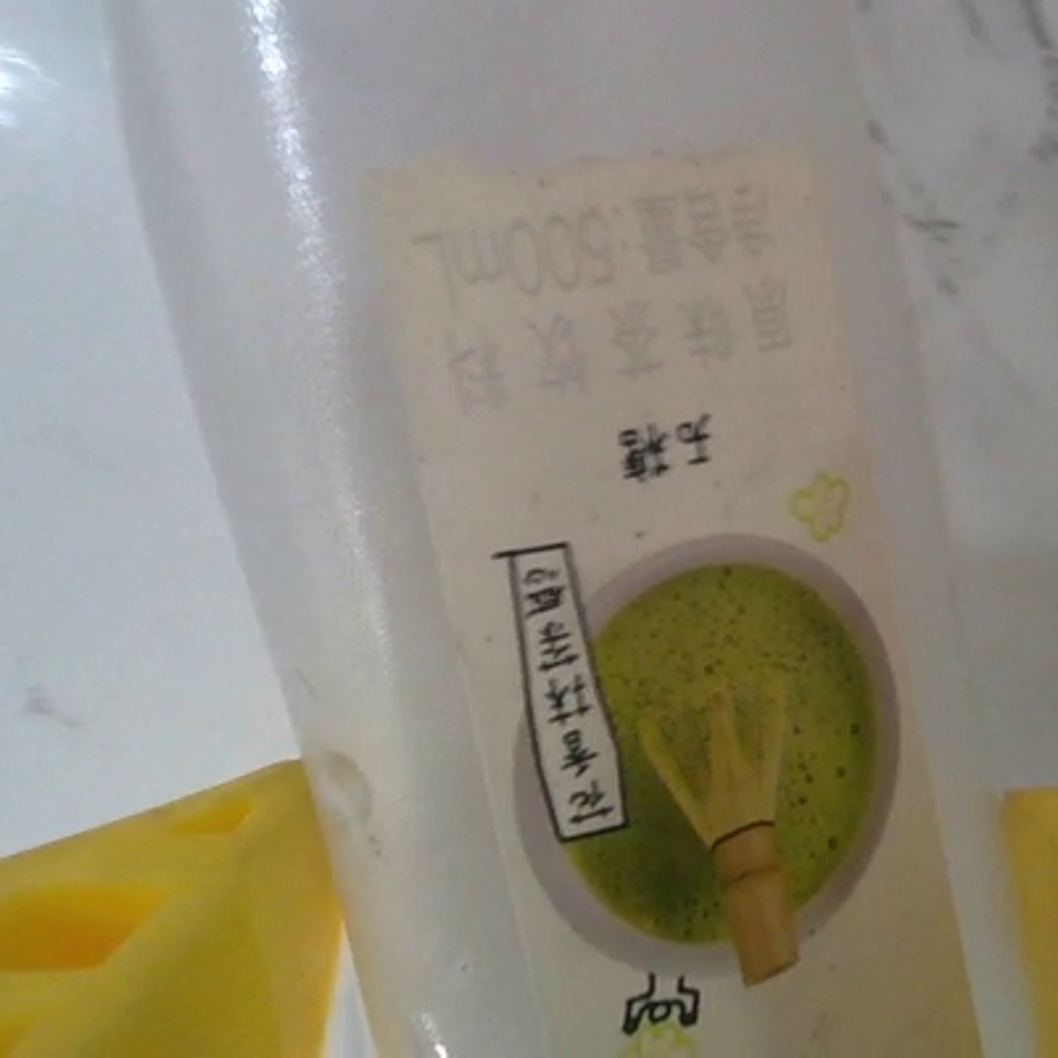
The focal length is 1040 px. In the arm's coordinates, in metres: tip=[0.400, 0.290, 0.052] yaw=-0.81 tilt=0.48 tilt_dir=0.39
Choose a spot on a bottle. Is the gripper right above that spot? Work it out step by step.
Bottle: pixel (666, 294)
Spot straight below the gripper: (676, 834)
Error right in the picture ~ -0.004 m
Error up in the picture ~ 0.045 m
Picture right, in the arm's axes = (cos(yaw), sin(yaw)) = (cos(-0.81), sin(-0.81)) = (0.689, -0.724)
Picture up, in the arm's axes = (-sin(yaw), cos(yaw)) = (0.724, 0.689)
Move = error right * picture right + error up * picture up = -0.004 * (0.689, -0.724) + 0.045 * (0.724, 0.689) = (0.030, 0.034) m
Target = tip + move = (0.400, 0.290) + (0.030, 0.034) = (0.430, 0.324) m
Length of the move = sqrt(0.030**2 + 0.034**2) = 0.045 m
Lined up (within 0.02 m)? 0.045 >= 0.02, so no
